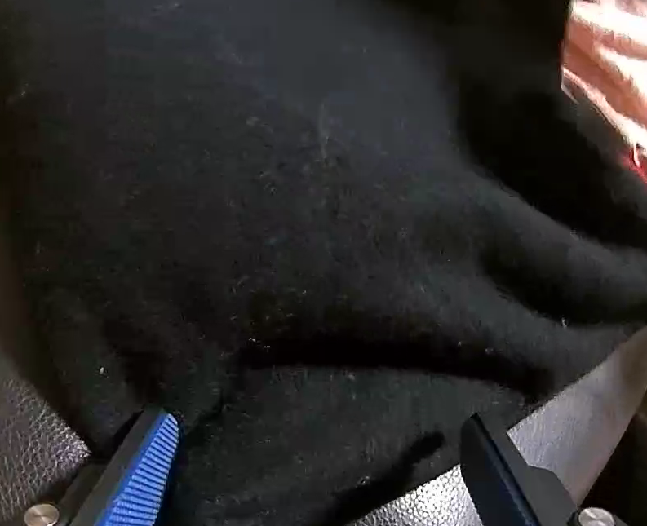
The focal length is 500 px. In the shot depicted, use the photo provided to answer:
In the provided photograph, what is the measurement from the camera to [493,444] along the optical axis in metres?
0.10

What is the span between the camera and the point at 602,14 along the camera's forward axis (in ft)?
1.27

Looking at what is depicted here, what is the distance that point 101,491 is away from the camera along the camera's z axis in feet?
0.26

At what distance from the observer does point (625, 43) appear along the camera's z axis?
387mm

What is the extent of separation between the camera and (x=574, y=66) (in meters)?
0.40

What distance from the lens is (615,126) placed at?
0.40 metres

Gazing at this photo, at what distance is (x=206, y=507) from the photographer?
0.385 feet

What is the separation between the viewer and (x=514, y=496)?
0.08 m
